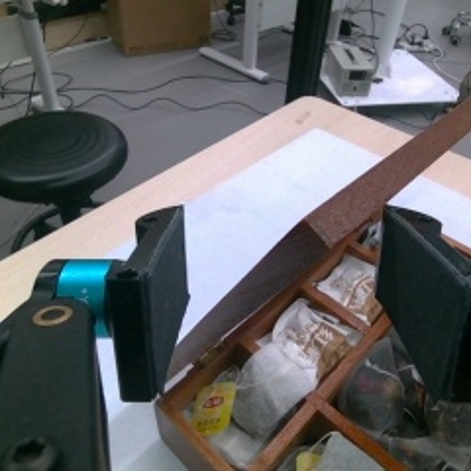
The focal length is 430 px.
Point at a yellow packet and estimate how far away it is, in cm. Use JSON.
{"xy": [214, 397], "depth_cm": 24.9}
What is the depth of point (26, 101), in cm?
193.7
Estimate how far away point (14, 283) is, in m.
0.377
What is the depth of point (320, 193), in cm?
47.2
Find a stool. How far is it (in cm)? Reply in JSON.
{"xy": [53, 154], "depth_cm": 89.4}
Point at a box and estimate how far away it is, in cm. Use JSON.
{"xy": [154, 24], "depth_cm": 229.6}
